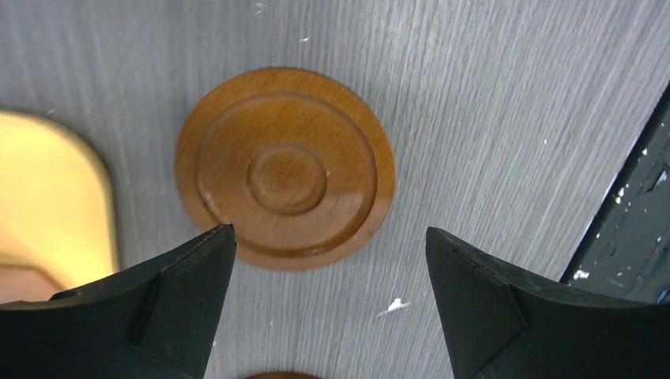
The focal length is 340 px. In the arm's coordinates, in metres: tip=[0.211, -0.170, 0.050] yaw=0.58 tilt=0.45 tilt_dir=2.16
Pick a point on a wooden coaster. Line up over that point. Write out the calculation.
Wooden coaster: pixel (284, 170)
Spot straight below the gripper: (330, 201)
Gap right in the image ≈ -0.023 m
Gap up in the image ≈ 0.018 m
Image right, in the arm's axes = (cos(yaw), sin(yaw)) = (cos(0.58), sin(0.58)) = (0.836, 0.548)
Image up, in the arm's axes = (-sin(yaw), cos(yaw)) = (-0.548, 0.836)
Move = gap right × image right + gap up × image up = -0.023 × (0.836, 0.548) + 0.018 × (-0.548, 0.836) = (-0.029, 0.002) m
Target = tip + move = (0.211, -0.170) + (-0.029, 0.002) = (0.182, -0.168) m
Length of the move = √((-0.029)² + 0.002²) = 0.029 m
Lined up before moving (within 0.02 m)? 0.029 ≥ 0.02, so no
